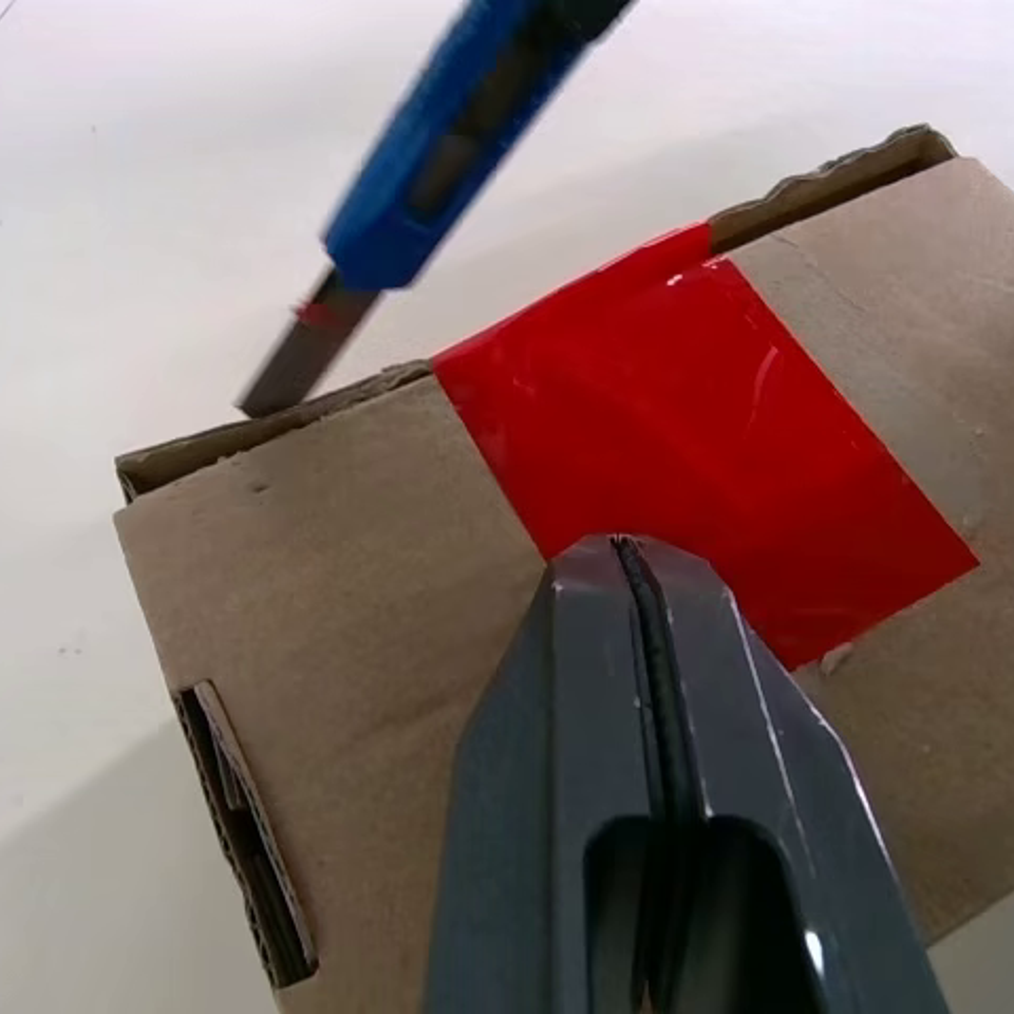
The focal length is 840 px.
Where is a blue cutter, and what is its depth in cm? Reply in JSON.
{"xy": [453, 129], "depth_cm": 9.1}
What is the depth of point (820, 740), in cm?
6.4
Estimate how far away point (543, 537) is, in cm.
10.6
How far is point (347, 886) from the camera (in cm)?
8.6
